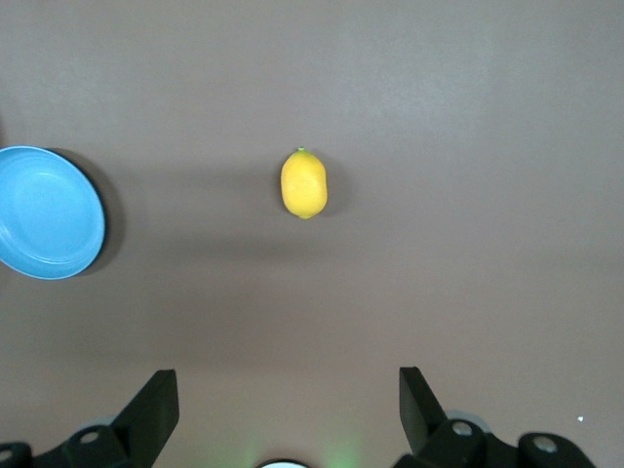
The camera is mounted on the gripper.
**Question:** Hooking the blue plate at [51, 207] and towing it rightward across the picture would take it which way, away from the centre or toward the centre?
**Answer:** Toward the centre.

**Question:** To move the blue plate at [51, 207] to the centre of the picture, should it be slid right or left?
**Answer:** Right.

